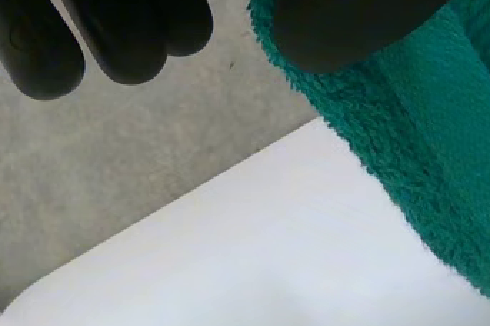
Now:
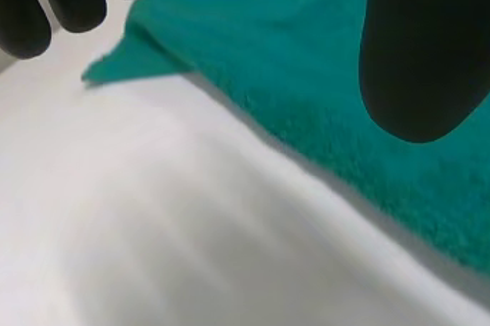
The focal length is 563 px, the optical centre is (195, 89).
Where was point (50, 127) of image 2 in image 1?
[261, 283]
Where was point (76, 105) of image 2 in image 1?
[292, 260]
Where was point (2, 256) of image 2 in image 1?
out of view
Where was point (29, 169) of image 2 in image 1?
out of view
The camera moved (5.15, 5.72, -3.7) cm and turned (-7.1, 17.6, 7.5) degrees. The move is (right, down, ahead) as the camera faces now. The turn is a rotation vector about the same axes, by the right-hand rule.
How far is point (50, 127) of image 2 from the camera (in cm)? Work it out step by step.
Match in image 1: (261, 283)
Lens distortion: small
With the camera's turn undone = (261, 283) rotated by (7.1, -17.6, -7.5) degrees = (107, 210)
Parallax in y = 210 − 127 = 83 px
Pixels from centre = 210 − 89 = 121 px
Depth = (focal length × move down − pixels from centre × move ahead) / parallax = (563 × 5.72 − 121 × (-3.7)) / 83 = (3220.36 − (-447.7)) / 83 = 3668.06 / 83 = 44.2 cm
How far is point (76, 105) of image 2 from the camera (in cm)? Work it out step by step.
Match in image 1: (292, 260)
Lens distortion: small
With the camera's turn undone = (292, 260) rotated by (7.1, -17.6, -7.5) degrees = (134, 182)
Parallax in y = 182 − 105 = 77 px
Pixels from centre = 182 − 89 = 93 px
Depth = (focal length × move down − pixels from centre × move ahead) / parallax = (563 × 5.72 − 93 × (-3.7)) / 77 = (3220.36 − (-344.1)) / 77 = 3564.46 / 77 = 46.3 cm
